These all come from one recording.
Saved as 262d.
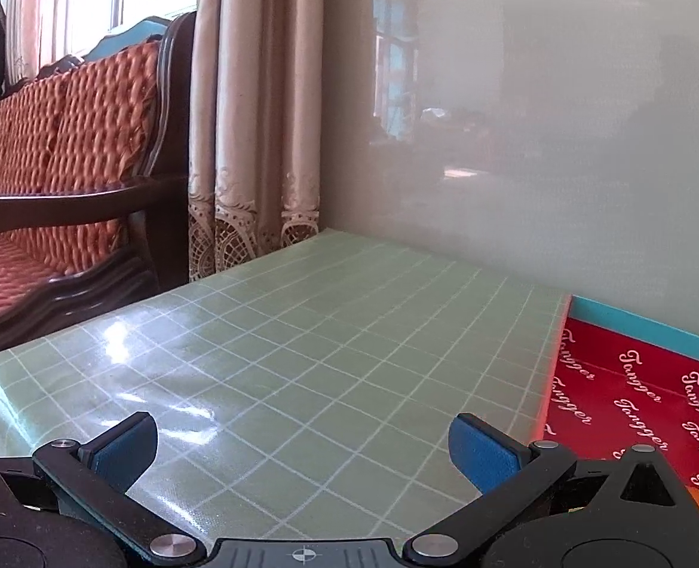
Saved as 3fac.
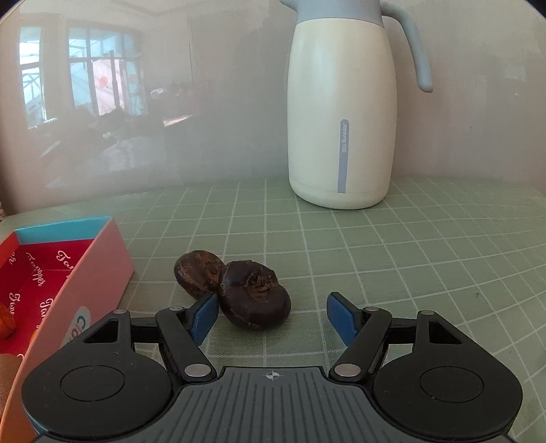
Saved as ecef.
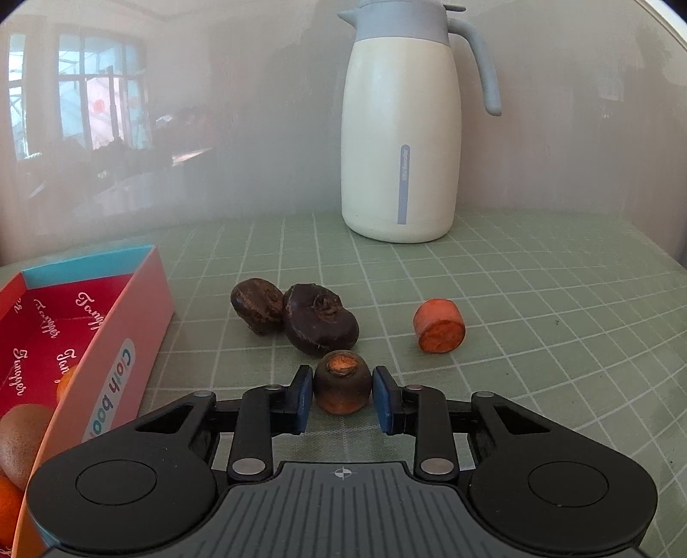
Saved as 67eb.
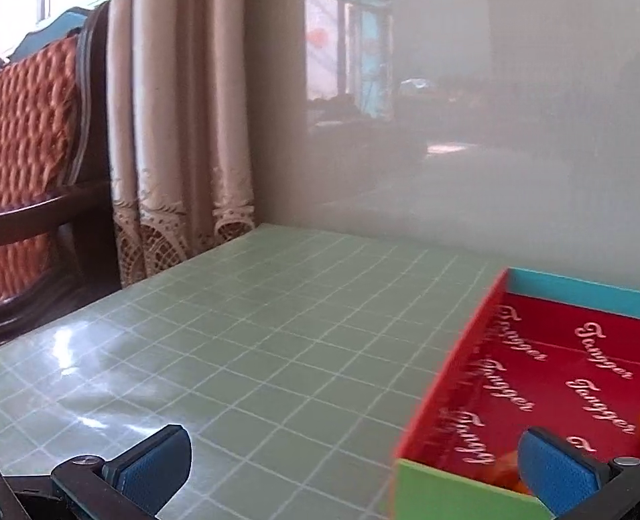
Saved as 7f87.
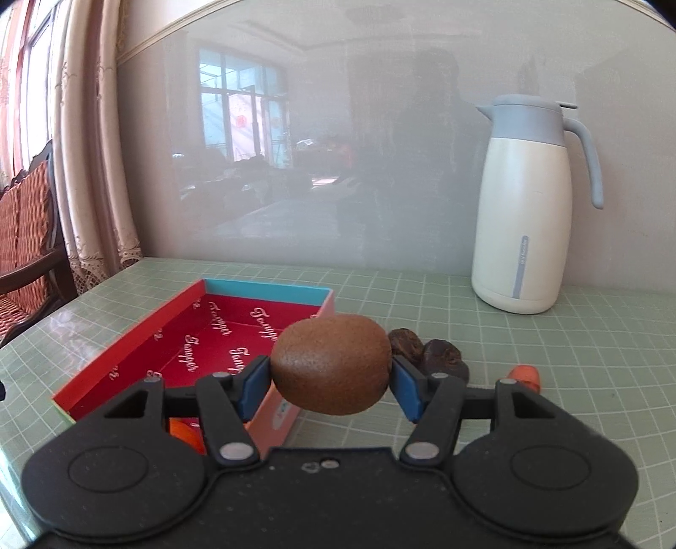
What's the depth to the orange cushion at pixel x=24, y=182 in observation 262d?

Roughly 40.1 inches.

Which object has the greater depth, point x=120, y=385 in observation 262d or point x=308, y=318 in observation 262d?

I'd go with point x=308, y=318 in observation 262d.

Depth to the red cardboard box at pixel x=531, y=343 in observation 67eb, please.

Roughly 14.2 inches.

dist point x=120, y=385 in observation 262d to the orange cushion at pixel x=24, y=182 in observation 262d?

About 44.7 inches, straight-line.

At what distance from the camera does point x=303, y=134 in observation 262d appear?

It's roughly 25.6 inches from the lens.

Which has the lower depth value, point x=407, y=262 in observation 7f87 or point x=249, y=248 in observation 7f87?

Point x=407, y=262 in observation 7f87 is nearer.

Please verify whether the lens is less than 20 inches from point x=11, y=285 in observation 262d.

No.

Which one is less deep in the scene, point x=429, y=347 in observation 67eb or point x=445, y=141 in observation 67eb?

The nearer one is point x=429, y=347 in observation 67eb.

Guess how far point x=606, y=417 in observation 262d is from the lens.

Point x=606, y=417 in observation 262d sits about 11.3 inches away.

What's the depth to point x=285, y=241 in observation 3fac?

That's 9.4 inches.

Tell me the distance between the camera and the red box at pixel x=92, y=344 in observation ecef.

Roughly 4.5 inches from the viewpoint.

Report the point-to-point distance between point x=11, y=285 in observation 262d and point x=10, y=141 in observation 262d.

Just about 30.3 inches.

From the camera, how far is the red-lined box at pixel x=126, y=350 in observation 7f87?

About 9.7 inches.

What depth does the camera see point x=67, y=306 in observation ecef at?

8.2 inches or so.

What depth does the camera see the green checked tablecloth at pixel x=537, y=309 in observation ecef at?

Around 8.9 inches.

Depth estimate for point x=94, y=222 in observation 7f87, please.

Around 23.1 inches.

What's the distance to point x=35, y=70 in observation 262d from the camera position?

Estimated at 51.1 inches.

